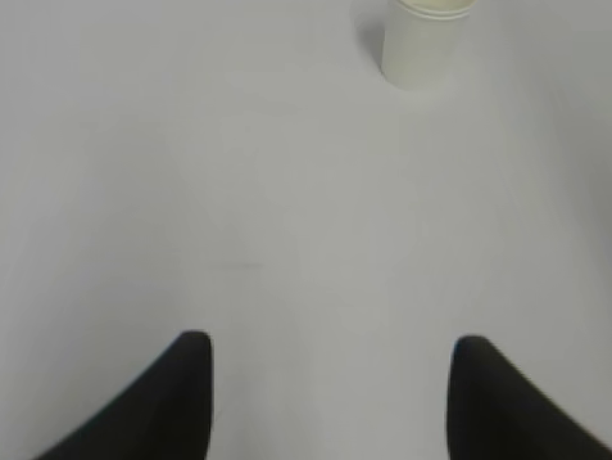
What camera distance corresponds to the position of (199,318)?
389 millimetres

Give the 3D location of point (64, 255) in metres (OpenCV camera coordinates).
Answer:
(-0.152, 0.015, 0.408)

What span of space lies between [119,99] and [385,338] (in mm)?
278

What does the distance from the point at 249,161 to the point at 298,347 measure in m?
0.153

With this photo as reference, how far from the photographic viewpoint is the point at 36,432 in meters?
0.343

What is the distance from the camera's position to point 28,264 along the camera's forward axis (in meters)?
0.402

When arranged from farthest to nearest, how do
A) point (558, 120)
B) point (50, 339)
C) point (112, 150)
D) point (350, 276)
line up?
point (558, 120)
point (112, 150)
point (350, 276)
point (50, 339)

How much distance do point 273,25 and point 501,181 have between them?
0.251 metres

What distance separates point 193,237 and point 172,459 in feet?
1.096

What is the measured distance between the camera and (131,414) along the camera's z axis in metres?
0.089

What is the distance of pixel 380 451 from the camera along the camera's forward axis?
13.75 inches

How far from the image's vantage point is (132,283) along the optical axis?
1.310 feet

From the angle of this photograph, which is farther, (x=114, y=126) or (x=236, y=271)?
(x=114, y=126)

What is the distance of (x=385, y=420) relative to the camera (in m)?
0.359

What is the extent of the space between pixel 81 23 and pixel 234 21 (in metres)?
0.131

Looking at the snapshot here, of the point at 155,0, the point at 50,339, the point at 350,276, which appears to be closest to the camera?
the point at 50,339

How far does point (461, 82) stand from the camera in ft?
1.769

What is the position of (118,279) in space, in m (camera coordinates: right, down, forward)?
(-0.116, 0.030, 0.400)

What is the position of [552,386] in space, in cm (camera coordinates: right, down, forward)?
(14.6, 9.2, 37.8)

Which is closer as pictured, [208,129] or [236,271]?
[236,271]

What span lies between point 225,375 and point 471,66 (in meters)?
0.353

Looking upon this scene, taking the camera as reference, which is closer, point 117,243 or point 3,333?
point 3,333

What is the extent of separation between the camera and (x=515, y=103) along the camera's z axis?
0.527m
